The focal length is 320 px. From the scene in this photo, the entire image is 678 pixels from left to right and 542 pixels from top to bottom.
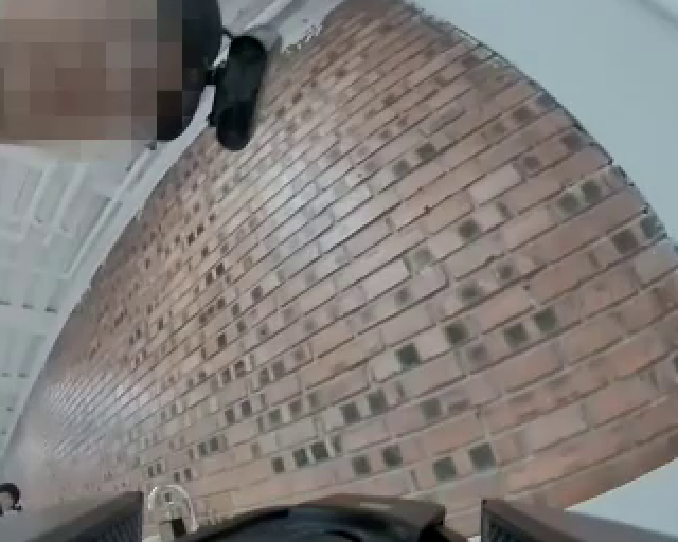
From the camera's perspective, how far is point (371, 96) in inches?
36.63

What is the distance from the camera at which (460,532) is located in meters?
0.466

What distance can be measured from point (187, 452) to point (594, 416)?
1.127 m

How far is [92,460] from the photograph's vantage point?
1.277 meters

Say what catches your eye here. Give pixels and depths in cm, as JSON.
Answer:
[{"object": "brick wall", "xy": [471, 280], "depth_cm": 63.2}]

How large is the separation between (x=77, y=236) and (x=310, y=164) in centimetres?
180.9

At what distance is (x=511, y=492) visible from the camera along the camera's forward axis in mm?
458

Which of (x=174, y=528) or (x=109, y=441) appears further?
(x=109, y=441)

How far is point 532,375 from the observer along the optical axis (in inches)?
20.43

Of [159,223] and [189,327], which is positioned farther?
[159,223]

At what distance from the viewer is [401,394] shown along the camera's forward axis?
62.4cm

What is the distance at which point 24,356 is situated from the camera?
2584 millimetres

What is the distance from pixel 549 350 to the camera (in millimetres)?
520

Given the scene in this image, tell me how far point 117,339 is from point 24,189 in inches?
42.67

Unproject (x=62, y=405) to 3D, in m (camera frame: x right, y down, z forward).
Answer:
(-2.044, 0.893, 1.719)

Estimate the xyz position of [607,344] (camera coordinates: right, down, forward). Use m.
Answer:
(0.475, 0.103, 0.474)

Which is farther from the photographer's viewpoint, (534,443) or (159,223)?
(159,223)

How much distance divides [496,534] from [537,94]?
35.16 inches
